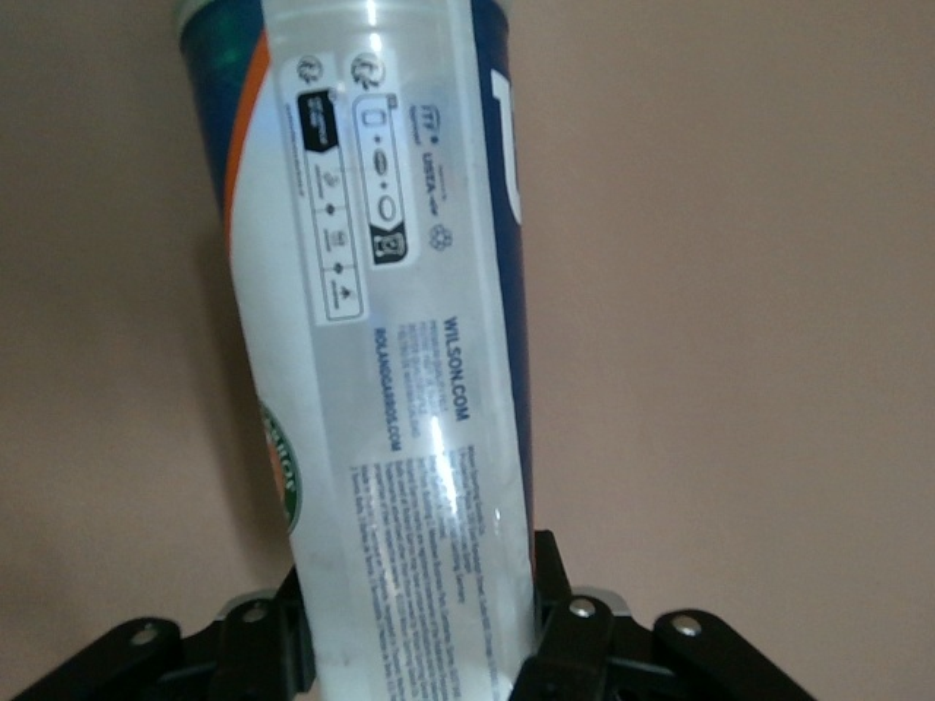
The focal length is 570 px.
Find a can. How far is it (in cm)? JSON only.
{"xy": [355, 117], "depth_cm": 9.5}
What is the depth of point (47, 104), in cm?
20.0
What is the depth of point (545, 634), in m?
0.107
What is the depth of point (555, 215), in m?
0.260
